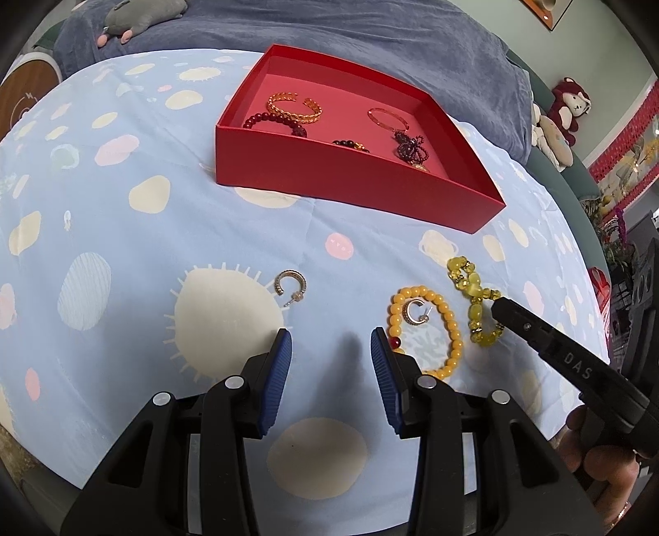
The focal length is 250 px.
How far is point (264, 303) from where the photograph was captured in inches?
5.26

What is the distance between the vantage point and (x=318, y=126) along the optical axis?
0.756 ft

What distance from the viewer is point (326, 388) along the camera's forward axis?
0.122 meters

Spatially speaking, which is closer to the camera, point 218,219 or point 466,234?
point 218,219

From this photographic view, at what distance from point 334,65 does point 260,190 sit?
0.249 metres

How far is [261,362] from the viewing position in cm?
9.5

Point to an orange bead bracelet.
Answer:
[428,330]

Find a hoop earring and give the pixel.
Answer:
(414, 311)

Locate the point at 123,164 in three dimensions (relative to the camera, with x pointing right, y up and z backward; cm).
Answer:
(-16.6, 8.3, -14.0)

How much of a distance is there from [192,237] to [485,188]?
259 mm

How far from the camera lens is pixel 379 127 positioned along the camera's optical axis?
0.273m

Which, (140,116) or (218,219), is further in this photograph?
(140,116)

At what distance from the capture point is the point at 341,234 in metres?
0.172

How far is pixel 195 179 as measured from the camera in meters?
0.155

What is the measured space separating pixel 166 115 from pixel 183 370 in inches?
9.30

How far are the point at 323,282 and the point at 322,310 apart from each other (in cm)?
1.8

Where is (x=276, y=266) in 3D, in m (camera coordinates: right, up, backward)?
(-0.031, 0.001, -0.146)

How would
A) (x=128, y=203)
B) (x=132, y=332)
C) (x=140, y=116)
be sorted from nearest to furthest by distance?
1. (x=132, y=332)
2. (x=128, y=203)
3. (x=140, y=116)

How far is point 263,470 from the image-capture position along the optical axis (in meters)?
0.091
